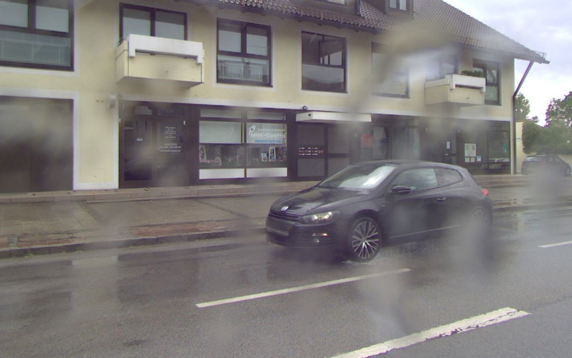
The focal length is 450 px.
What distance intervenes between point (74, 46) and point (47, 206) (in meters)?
4.78

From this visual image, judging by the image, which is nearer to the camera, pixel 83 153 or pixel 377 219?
pixel 377 219

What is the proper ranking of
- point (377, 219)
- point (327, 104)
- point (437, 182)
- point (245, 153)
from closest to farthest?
point (377, 219) → point (437, 182) → point (327, 104) → point (245, 153)

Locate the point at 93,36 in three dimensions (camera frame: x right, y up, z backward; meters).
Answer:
(-5.77, 4.09, -12.89)

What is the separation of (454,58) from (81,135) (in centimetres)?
1710

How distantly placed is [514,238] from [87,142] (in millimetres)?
11190

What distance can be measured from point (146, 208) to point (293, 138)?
24.5 ft

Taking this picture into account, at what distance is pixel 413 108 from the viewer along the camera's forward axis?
20.1 meters

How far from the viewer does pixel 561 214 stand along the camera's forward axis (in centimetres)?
1130

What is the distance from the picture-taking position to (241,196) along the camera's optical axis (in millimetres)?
13398

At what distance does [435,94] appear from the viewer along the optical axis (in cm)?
1971

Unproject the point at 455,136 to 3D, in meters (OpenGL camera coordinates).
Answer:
(8.11, 1.98, -21.85)

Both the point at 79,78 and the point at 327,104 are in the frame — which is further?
the point at 327,104

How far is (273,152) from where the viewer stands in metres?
16.9

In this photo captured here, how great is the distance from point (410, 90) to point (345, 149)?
4.49 meters

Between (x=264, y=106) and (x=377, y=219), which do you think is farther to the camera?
(x=264, y=106)

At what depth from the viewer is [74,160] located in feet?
42.1

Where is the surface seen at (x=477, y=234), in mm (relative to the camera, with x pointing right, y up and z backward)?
(3307, -915, -8025)

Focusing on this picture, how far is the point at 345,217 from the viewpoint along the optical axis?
6.86 m

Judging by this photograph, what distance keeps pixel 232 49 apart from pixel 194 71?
2.76 meters

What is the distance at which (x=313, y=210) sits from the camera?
7.05m

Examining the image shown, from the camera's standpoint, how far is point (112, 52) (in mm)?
13191

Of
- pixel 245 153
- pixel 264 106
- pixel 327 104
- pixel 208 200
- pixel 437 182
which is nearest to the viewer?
pixel 437 182
